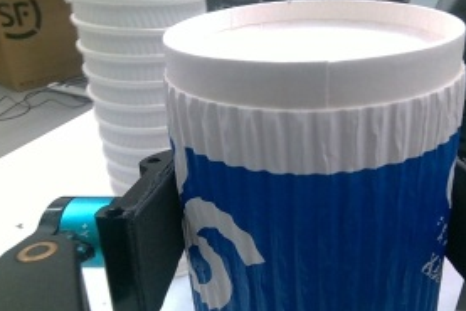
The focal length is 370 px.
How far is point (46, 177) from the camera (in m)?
0.399
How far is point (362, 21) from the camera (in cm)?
9.4
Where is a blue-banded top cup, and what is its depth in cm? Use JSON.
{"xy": [315, 84], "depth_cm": 5.7}
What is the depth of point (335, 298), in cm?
7.1
